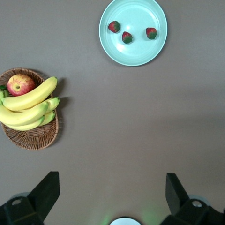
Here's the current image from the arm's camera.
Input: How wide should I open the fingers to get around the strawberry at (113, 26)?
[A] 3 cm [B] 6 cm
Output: A
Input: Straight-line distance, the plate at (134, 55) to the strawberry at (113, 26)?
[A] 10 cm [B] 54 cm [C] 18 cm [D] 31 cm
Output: A
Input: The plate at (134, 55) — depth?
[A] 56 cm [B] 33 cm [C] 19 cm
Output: A
